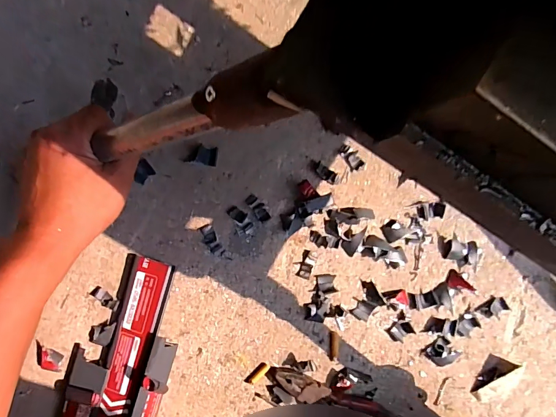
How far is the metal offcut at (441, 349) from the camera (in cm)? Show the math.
Endpoints: (432, 341), (453, 363)
Physical span ~ 4.0 cm
Apparent span = sqrt((453 - 432)**2 + (363 - 341)**2) = 30 px
Focal length ~ 400 px
Distance from the camera = focal length * physical span / apparent span = 400 * 4.0 / 30 = 53.3 cm
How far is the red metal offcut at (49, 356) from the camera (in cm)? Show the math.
Endpoints: (35, 343), (63, 359)
Physical span ~ 3.9 cm
Apparent span = sqrt((63 - 35)**2 + (359 - 343)**2) = 32 px
Distance from the camera = focal length * physical span / apparent span = 400 * 3.9 / 32 = 48.8 cm
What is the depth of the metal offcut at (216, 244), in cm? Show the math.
Endpoints: (206, 224), (229, 259)
Physical span ~ 5.2 cm
Apparent span = sqrt((229 - 206)**2 + (259 - 224)**2) = 42 px
Distance from the camera = focal length * physical span / apparent span = 400 * 5.2 / 42 = 49.5 cm
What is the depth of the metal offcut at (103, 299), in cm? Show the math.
Endpoints: (93, 288), (115, 307)
Physical span ~ 3.6 cm
Apparent span = sqrt((115 - 93)**2 + (307 - 288)**2) = 29 px
Distance from the camera = focal length * physical span / apparent span = 400 * 3.6 / 29 = 49.7 cm
